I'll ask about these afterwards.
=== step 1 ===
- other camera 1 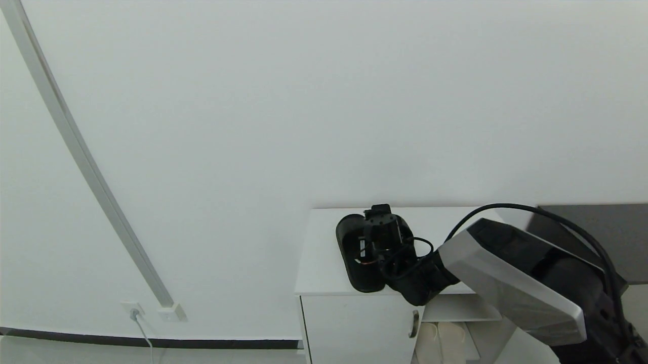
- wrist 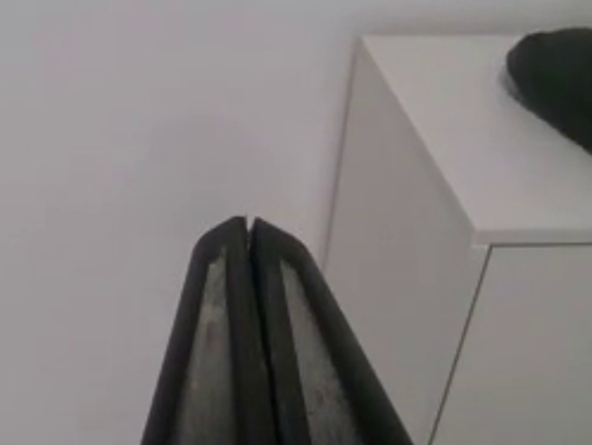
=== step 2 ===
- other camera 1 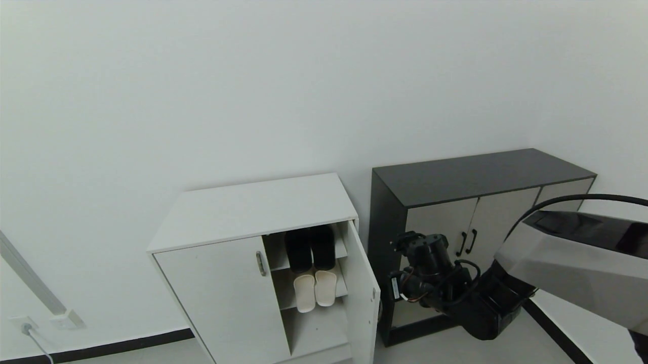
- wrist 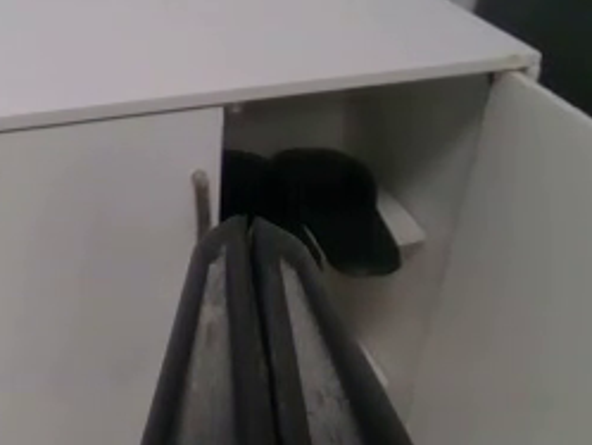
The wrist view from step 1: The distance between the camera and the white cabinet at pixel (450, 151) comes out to 439 millimetres.
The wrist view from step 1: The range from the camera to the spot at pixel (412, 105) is 487 millimetres.
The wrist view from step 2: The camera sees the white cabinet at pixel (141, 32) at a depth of 568 millimetres.
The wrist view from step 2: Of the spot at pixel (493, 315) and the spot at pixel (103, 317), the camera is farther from the spot at pixel (493, 315).
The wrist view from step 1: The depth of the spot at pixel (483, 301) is 390 millimetres.
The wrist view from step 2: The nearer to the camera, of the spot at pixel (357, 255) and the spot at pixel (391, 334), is the spot at pixel (357, 255).
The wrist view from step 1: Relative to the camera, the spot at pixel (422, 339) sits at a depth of 456 millimetres.
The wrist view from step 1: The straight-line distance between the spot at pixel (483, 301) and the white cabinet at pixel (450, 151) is 90 millimetres.
